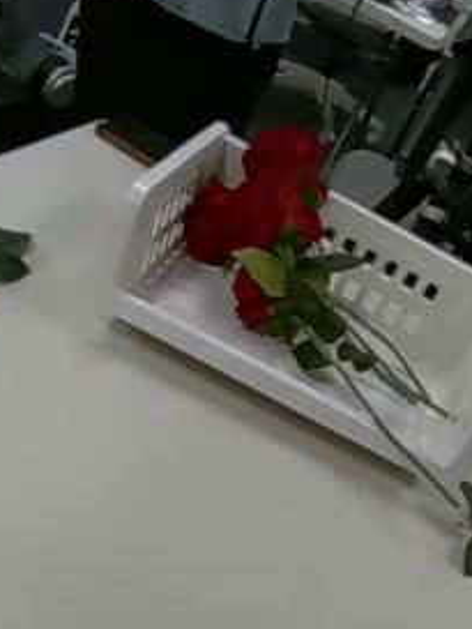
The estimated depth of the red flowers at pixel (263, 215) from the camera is 86.6cm.
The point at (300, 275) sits 86.1cm from the camera.
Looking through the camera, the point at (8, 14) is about 219.0cm away.
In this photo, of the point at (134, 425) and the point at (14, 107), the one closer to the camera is the point at (134, 425).
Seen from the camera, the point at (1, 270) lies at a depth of 79.9cm.
